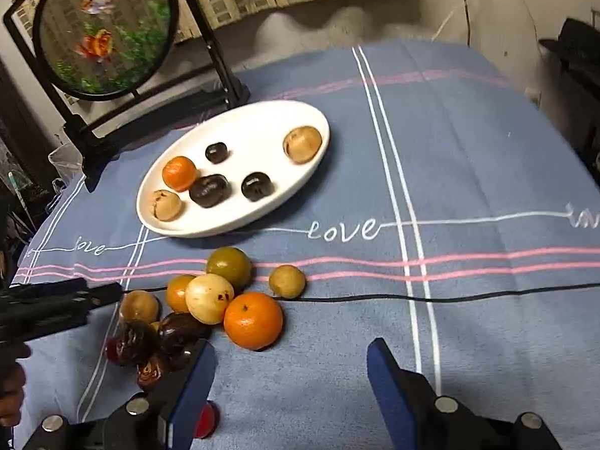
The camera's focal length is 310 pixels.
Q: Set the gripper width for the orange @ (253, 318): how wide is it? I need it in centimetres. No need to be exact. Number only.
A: 4
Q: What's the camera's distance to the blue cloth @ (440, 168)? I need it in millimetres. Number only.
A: 272
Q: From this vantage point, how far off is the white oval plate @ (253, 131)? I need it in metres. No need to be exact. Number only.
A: 0.41
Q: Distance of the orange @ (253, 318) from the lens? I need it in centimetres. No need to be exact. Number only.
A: 22
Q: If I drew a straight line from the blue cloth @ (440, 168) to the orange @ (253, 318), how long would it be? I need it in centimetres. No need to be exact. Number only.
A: 23
